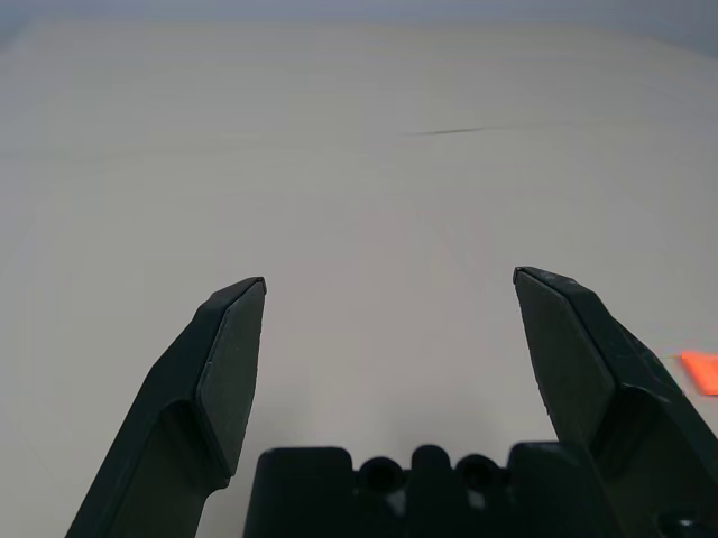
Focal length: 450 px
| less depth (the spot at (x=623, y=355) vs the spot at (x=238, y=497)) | spot at (x=623, y=355) |
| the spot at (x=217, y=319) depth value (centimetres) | 10 |
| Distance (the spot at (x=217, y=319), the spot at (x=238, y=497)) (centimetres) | 10 |
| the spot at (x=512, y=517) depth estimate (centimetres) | 6 |
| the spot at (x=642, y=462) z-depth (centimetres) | 7 |
